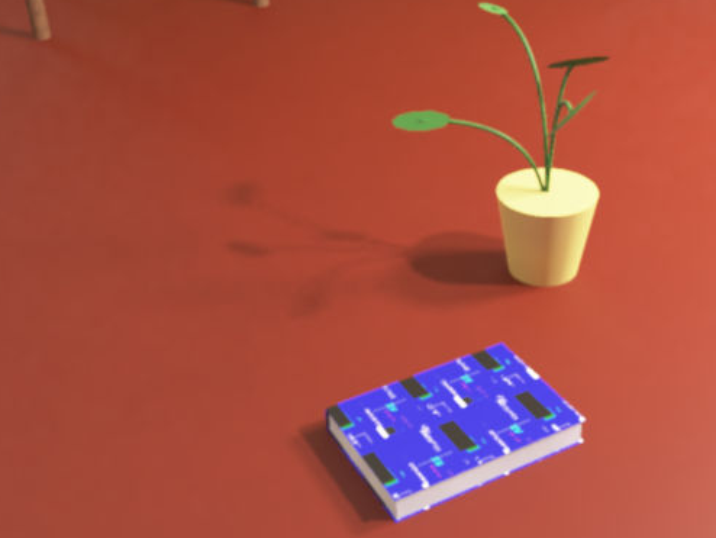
> closer one? the surface at (531, 174) / the surface at (502, 461)
Comparing the surface at (531, 174) and the surface at (502, 461), the smaller distance from the camera belongs to the surface at (502, 461).
> what depth is the book at (451, 429) at
Along the camera's viewing axis, the book at (451, 429) is 78.4 cm out.
> What depth does the camera see the surface at (639, 216) at?
Relative to the camera, the surface at (639, 216) sits at a depth of 109.4 cm.
> I'd like the distance from the camera to the surface at (490, 379).
From where the picture was taken, the surface at (490, 379) is about 83.4 cm away.
> Under 40 cm from the camera, the surface at (128, 392)?
no
> In this image, is the surface at (122, 267) over 63 cm away from the camera?
yes
